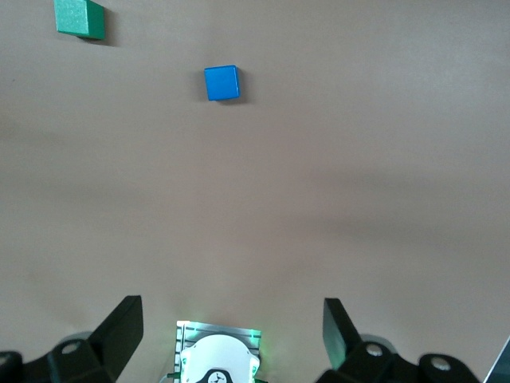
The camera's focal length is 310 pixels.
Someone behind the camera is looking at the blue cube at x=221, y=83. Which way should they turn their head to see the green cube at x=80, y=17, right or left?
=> Left
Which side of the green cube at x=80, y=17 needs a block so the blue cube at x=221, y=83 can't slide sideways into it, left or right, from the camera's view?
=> Right
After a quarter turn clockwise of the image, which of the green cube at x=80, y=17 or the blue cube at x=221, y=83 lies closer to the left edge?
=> The blue cube
